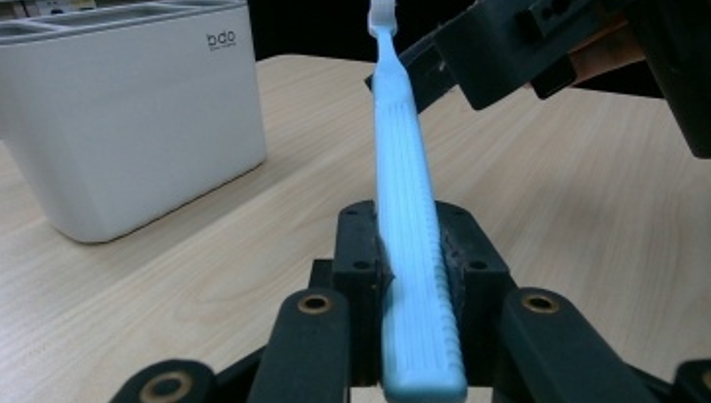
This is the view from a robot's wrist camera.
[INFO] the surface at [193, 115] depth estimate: 26 cm
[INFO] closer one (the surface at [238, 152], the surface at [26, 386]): The surface at [26, 386]
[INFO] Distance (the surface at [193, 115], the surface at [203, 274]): 10 cm
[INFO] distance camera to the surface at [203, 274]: 22 cm
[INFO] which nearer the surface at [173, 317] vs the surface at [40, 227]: The surface at [173, 317]
